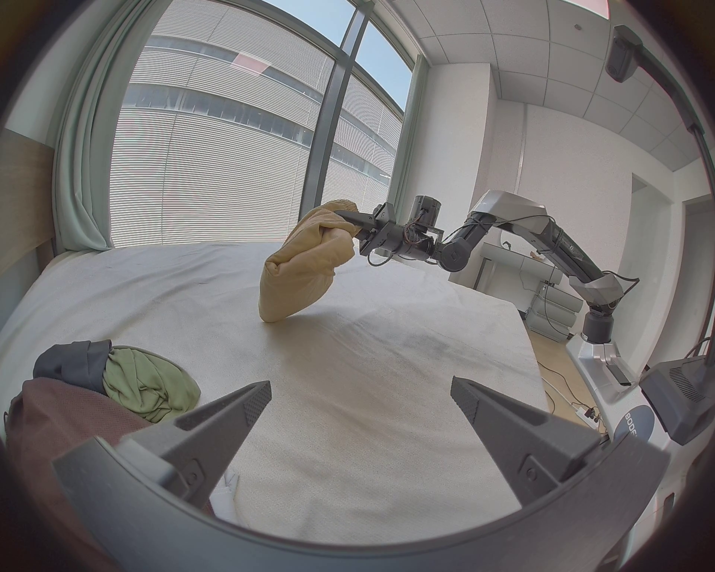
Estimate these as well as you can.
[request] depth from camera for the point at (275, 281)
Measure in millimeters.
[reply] Around 277 mm
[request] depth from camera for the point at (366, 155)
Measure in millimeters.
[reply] Around 1659 mm
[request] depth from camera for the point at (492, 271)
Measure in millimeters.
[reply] Around 2192 mm
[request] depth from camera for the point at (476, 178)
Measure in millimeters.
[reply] Around 1619 mm
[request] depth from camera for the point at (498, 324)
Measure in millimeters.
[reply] Around 632 mm
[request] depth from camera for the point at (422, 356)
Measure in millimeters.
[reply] Around 381 mm
